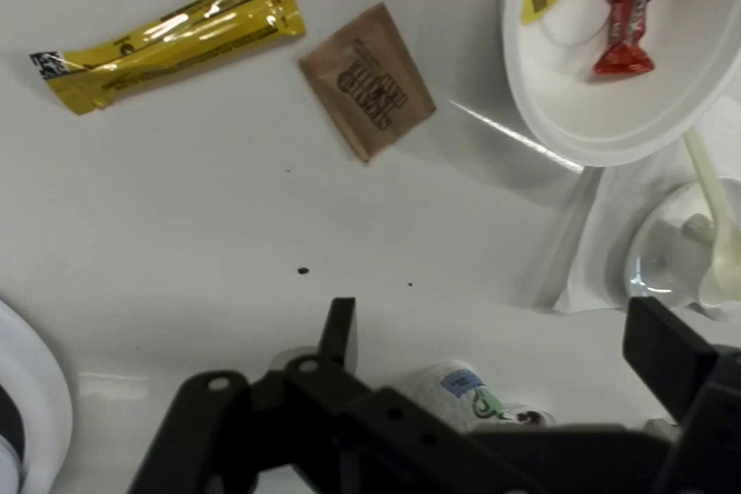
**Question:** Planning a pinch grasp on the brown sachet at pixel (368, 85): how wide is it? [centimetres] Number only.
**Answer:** 5.2

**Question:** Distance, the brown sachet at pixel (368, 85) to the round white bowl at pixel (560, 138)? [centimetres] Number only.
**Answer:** 10.0

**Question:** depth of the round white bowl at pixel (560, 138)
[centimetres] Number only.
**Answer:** 25.3

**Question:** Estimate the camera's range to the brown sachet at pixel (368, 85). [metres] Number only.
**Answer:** 0.255

